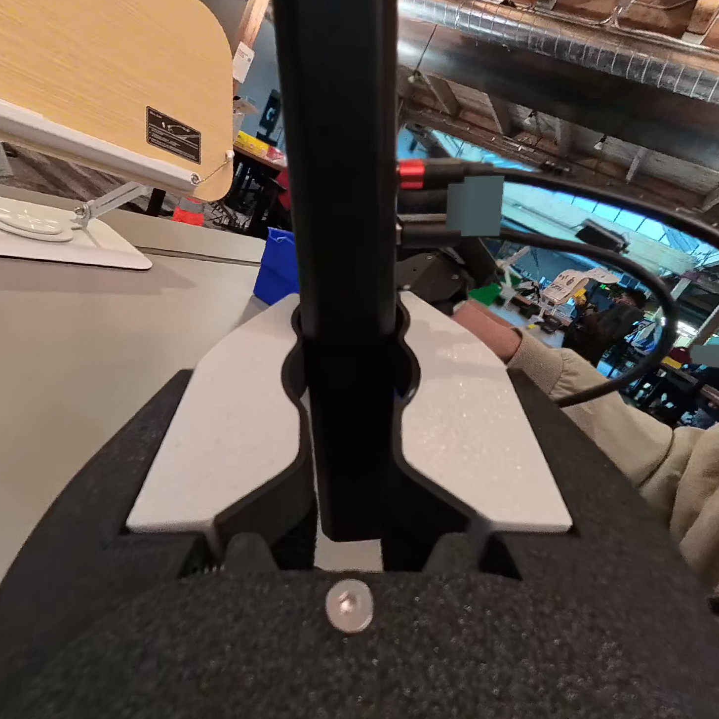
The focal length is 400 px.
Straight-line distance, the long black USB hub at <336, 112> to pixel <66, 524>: 8.4 cm.
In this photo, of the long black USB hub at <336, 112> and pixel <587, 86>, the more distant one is pixel <587, 86>.
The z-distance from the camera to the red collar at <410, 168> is 9.3 cm.
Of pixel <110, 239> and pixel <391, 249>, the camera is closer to pixel <391, 249>.
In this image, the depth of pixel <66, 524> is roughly 6.4 cm.
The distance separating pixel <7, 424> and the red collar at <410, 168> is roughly 26.3 cm.
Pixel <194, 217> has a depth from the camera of 191.2 cm.
